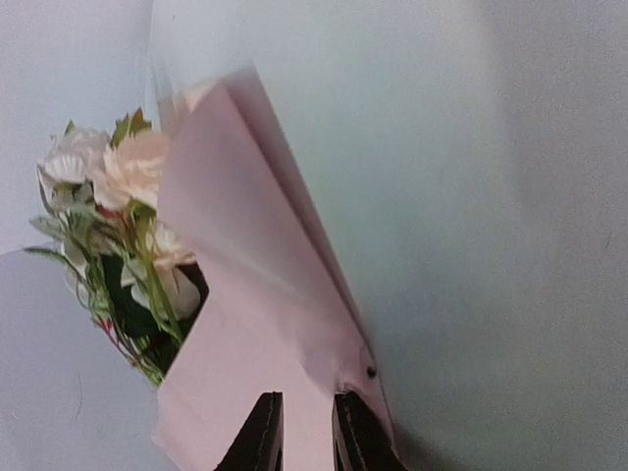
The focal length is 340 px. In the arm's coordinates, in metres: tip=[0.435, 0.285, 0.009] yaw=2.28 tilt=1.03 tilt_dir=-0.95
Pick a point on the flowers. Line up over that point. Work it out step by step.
Flowers: at (118, 186)
Going straight down, the gripper lands at: (344, 390)
Offset right in the image ≈ -0.124 m
Offset up in the image ≈ 0.048 m
Image right, in the arm's axes = (cos(yaw), sin(yaw)) = (cos(2.28), sin(2.28)) = (-0.651, 0.759)
Image up, in the arm's axes = (-sin(yaw), cos(yaw)) = (-0.759, -0.651)
Move = offset right * image right + offset up * image up = -0.124 * (-0.651, 0.759) + 0.048 * (-0.759, -0.651) = (0.044, -0.125) m
New position = tip + move = (0.435, 0.285) + (0.044, -0.125) = (0.479, 0.160) m
Distance to move = sqrt(0.044^2 + (-0.125)^2) = 0.133 m
Lined up before the move (within 0.02 m)? 0.133 >= 0.02, so no
